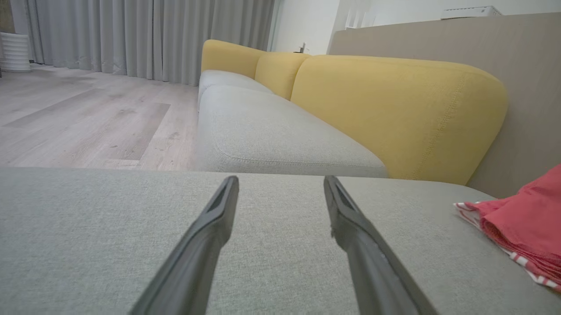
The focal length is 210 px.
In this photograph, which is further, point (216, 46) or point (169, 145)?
point (216, 46)

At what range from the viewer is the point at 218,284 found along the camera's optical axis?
0.16 metres

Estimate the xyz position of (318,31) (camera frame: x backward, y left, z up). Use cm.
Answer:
(-181.4, -32.7, 116.6)

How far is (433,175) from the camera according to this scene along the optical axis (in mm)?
655

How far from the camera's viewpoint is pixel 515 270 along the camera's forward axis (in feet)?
0.80

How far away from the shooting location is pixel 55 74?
211.9 cm

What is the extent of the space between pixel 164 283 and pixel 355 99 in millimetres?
973

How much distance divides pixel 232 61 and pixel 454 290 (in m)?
2.68

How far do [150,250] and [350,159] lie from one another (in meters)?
0.55

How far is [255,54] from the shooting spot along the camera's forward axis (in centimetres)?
243.2

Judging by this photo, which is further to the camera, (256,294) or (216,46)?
(216,46)

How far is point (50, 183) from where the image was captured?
0.23 metres

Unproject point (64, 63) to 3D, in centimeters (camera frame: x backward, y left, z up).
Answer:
(-251.6, 269.2, 129.6)

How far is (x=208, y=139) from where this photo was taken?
59.1 cm

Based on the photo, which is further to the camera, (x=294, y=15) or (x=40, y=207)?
(x=294, y=15)

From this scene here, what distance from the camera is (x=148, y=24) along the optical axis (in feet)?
8.68

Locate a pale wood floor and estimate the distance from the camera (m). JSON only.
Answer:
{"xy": [87, 113], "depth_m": 1.361}

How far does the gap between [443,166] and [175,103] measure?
83.90 inches
